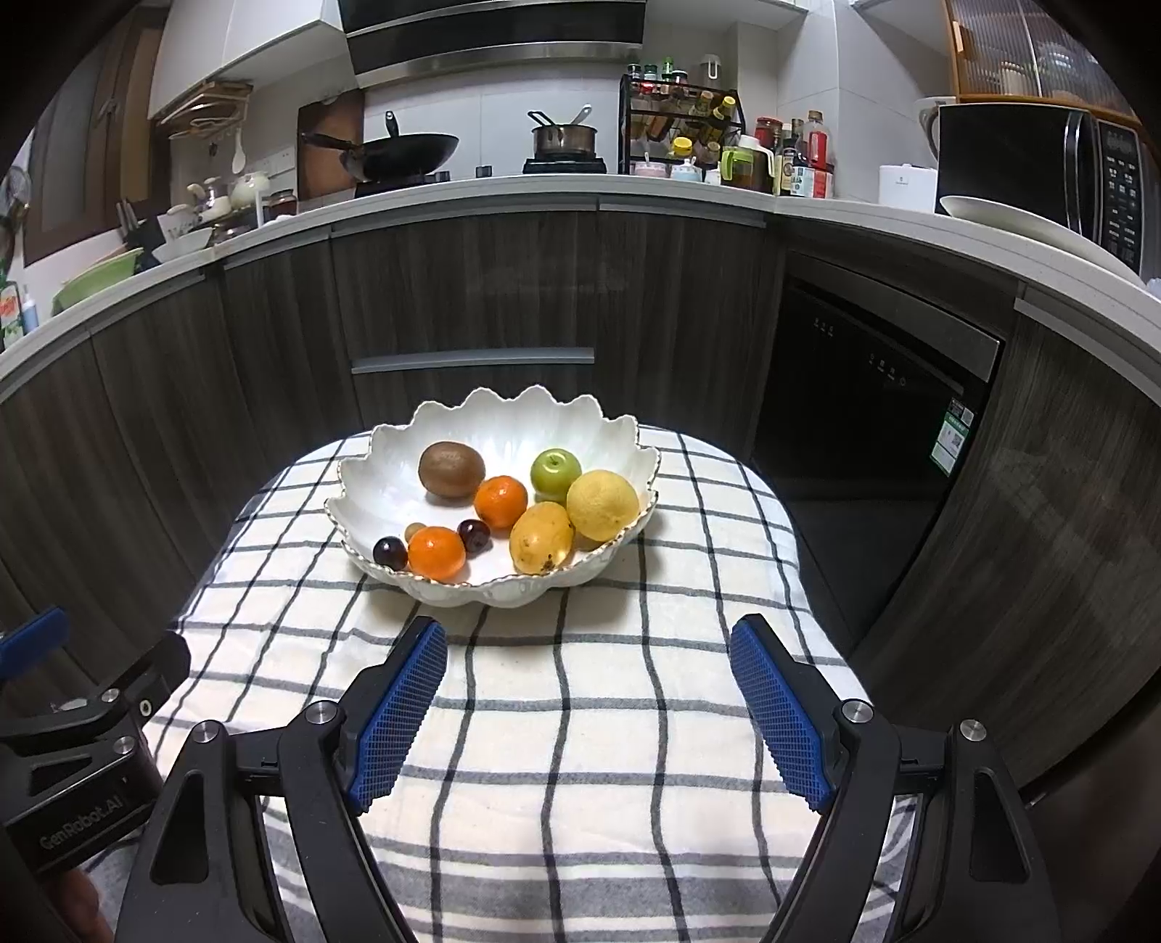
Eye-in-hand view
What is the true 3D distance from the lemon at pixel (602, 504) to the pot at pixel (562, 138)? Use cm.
102.3
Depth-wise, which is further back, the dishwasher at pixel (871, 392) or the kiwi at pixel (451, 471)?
dishwasher
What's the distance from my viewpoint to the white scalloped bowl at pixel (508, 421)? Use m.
0.478
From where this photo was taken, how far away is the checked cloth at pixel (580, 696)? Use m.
0.271
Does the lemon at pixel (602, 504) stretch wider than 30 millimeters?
Yes
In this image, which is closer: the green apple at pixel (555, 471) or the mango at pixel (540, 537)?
mango
